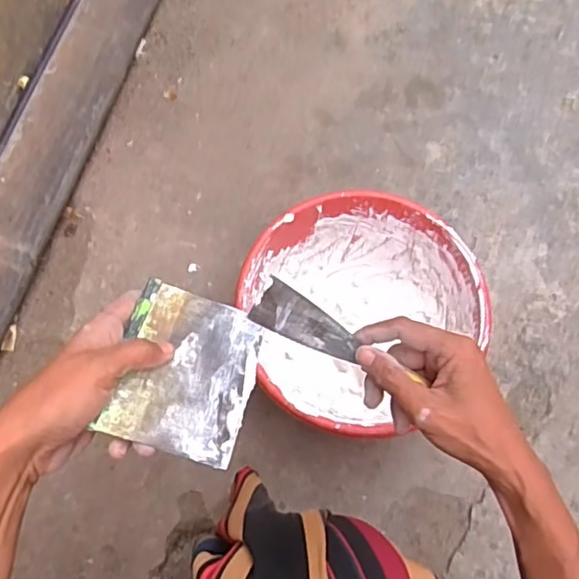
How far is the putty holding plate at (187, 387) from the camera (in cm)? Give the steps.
Edge pixels: (208, 299), (157, 449)
Physical size: about 10.4 cm
Apparent size = sqrt((208 - 157)^2 + (449 - 299)^2) = 158 px
Focal length: about 580 px
Distance = focal length * physical size / apparent size = 580 * 10.4 / 158 = 38.2 cm
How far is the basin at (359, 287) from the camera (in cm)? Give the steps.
Edge pixels: (235, 303), (490, 303)
Physical size: about 28.5 cm
Apparent size = 490 - 235 = 255 px
Distance = focal length * physical size / apparent size = 580 * 28.5 / 255 = 64.8 cm
